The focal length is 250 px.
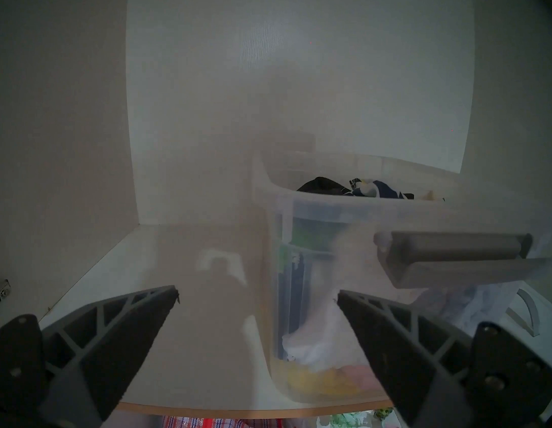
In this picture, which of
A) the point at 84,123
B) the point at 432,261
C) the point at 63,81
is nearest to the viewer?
the point at 432,261

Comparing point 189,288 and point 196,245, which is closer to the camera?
point 189,288

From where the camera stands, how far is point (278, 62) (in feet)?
1.907

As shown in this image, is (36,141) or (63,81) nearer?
(36,141)

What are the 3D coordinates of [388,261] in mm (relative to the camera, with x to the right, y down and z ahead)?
(67, 28, 144)

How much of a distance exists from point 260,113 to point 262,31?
7.69 inches

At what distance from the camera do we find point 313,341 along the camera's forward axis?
202mm

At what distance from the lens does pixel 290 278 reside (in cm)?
17.9

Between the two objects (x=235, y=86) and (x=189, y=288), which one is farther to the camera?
(x=235, y=86)

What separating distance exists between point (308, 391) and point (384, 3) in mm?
828

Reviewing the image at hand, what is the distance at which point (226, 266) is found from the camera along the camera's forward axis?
0.494 m

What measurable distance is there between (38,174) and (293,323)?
403mm

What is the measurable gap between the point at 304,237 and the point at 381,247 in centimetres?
4.7

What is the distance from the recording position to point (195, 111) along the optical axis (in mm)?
597

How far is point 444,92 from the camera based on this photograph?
645 millimetres

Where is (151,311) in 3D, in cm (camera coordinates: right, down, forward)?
(-4.6, 3.7, 8.5)

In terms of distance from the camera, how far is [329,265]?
0.547 ft

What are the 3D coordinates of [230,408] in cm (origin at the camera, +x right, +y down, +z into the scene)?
(-4.4, 19.8, 22.2)

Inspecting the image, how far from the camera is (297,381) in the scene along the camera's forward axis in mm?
229

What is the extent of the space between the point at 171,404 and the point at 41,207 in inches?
13.11

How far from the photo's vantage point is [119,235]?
0.559 meters

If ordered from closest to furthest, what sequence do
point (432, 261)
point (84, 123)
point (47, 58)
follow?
point (432, 261)
point (47, 58)
point (84, 123)

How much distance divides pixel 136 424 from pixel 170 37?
3.395 ft
